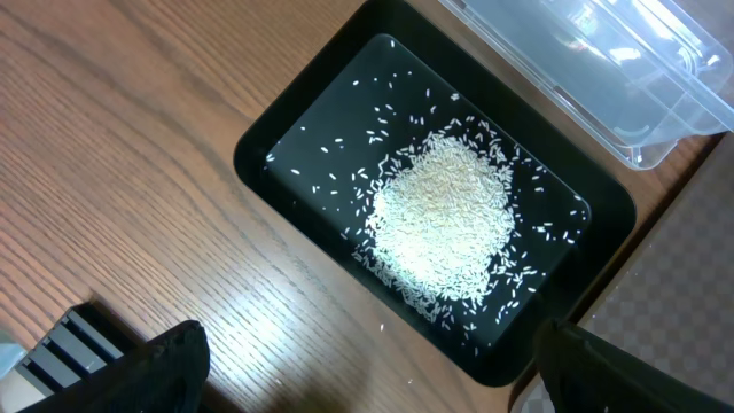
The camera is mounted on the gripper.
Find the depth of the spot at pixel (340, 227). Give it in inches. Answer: The camera is 12.2 inches from the spot at pixel (340, 227).
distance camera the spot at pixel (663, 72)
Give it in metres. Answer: The spot at pixel (663, 72) sits about 0.238 metres away.
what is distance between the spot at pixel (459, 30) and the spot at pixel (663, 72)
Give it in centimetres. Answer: I get 15.9 centimetres.
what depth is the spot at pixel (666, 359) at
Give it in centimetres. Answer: It's roughly 31.3 centimetres from the lens.
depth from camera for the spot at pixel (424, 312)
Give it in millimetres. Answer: Around 308 millimetres.
